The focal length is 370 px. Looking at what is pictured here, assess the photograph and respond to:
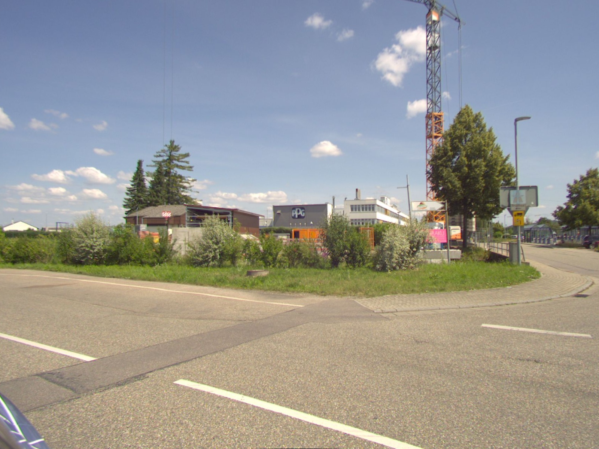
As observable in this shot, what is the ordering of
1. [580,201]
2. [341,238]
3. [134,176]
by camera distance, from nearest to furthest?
1. [341,238]
2. [580,201]
3. [134,176]

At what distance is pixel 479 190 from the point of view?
27352 mm

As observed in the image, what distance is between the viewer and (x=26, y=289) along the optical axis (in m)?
11.7

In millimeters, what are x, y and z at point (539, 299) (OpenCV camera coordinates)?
(5759, 1756, 8914)

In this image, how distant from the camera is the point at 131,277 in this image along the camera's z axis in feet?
48.4

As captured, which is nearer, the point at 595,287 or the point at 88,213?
the point at 595,287

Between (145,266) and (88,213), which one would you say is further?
(88,213)

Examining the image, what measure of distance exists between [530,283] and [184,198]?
64414 millimetres

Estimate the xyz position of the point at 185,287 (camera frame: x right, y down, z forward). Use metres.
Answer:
(-3.66, 1.98, 12.03)

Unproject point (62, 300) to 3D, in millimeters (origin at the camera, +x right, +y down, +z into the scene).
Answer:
(-5974, 1868, 9459)

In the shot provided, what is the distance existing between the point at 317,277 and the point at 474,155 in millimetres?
20743

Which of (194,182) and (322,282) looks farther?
(194,182)

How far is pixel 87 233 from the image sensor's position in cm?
1970

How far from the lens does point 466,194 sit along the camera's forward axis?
28043mm

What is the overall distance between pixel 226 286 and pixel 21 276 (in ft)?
33.1

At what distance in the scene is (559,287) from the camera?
10.6 metres

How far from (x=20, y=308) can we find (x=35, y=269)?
44.0 feet

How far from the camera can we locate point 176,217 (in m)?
55.5

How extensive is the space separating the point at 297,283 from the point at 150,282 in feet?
19.7

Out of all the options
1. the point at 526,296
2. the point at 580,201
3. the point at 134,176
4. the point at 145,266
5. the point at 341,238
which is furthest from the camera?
the point at 134,176

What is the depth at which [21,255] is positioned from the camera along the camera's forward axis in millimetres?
21333

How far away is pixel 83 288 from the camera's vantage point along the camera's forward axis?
11555 mm

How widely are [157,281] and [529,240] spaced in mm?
73952
